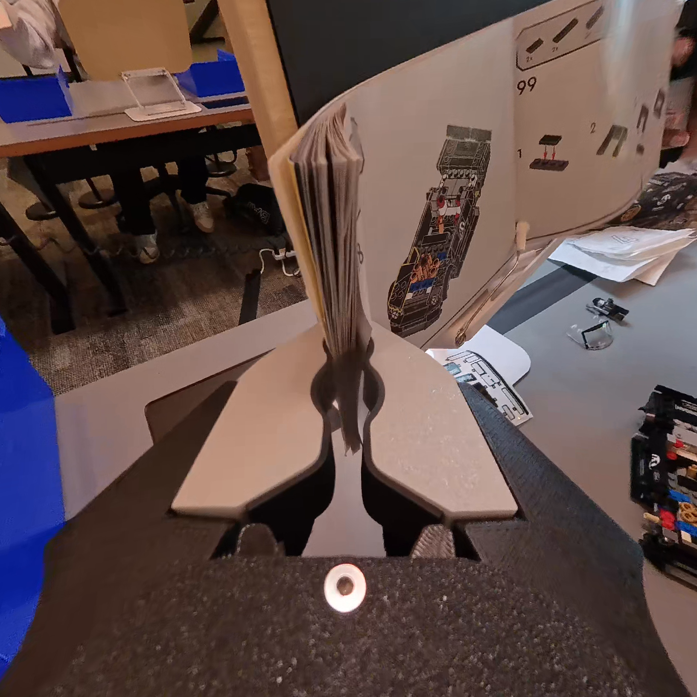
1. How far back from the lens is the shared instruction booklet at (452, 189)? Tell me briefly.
Looking through the camera, the shared instruction booklet at (452, 189) is about 18 cm away.
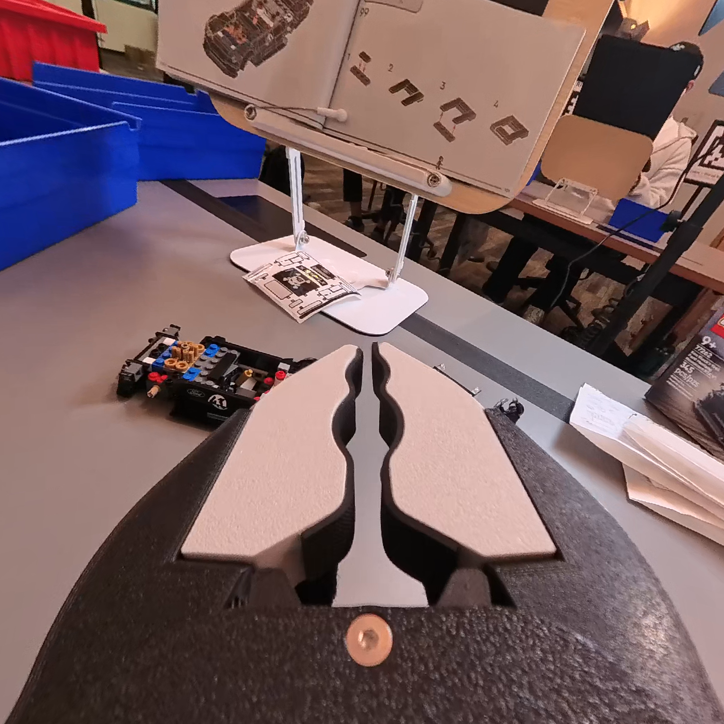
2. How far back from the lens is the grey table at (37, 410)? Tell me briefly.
Looking through the camera, the grey table at (37, 410) is about 25 cm away.
